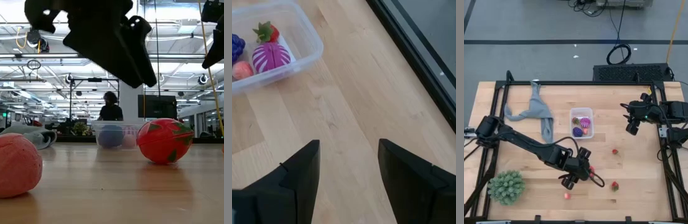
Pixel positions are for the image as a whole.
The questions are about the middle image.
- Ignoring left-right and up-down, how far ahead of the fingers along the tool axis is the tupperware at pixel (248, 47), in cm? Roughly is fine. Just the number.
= 25
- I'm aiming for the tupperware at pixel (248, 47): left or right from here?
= left
